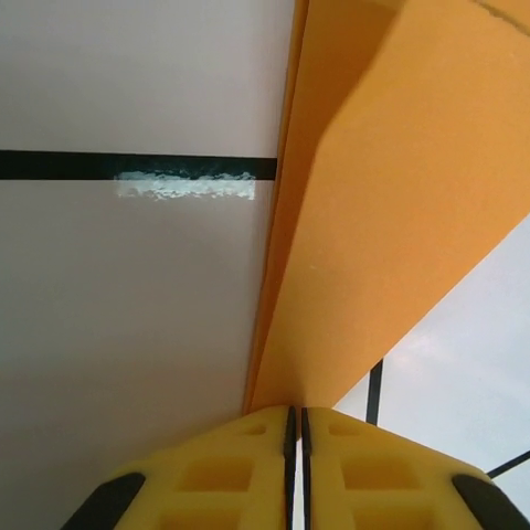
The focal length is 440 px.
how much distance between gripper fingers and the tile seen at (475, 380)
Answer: 65 mm
